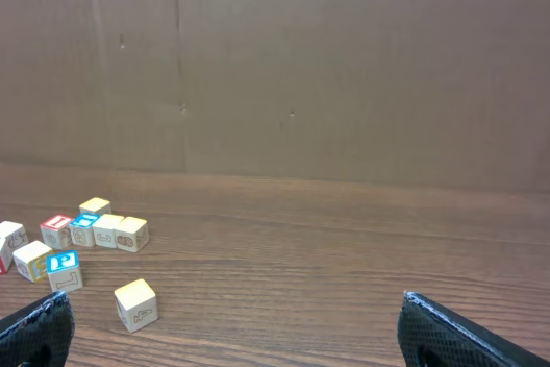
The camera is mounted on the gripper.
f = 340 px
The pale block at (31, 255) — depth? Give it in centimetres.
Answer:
36.3 cm from the camera.
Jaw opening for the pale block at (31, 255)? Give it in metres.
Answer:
That'd be about 0.041 m.
